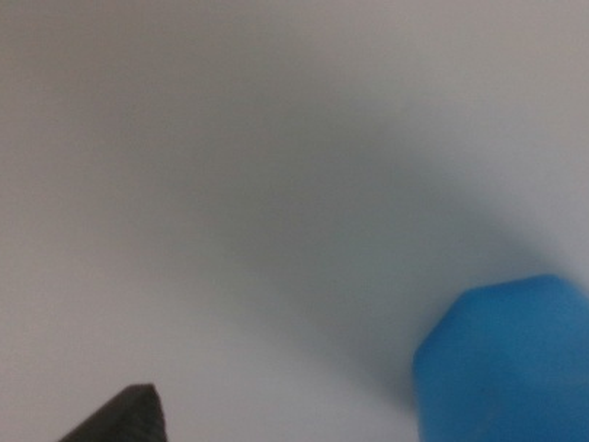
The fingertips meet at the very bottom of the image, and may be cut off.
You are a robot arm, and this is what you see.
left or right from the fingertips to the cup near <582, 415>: right
